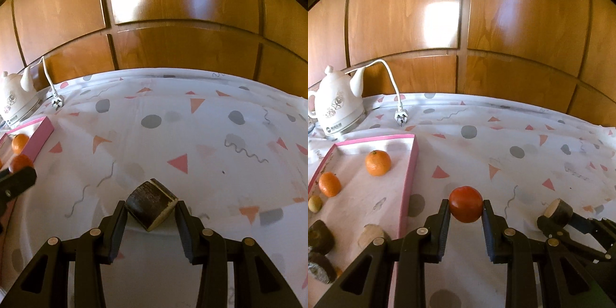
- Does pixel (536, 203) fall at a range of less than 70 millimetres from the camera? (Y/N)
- N
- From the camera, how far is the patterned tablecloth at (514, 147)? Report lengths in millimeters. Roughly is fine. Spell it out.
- two hundred seventy millimetres
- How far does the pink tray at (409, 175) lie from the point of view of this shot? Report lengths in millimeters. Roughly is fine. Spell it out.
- one hundred seventy-seven millimetres
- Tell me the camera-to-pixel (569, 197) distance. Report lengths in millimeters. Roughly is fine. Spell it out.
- one hundred eighty-seven millimetres
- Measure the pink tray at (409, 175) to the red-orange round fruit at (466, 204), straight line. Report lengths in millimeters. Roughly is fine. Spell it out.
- one hundred one millimetres
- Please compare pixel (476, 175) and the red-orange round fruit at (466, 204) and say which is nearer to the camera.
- the red-orange round fruit at (466, 204)
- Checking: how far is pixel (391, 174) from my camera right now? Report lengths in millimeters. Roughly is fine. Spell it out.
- one hundred ninety-six millimetres
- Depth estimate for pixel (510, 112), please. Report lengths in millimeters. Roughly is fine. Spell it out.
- three hundred seventy millimetres
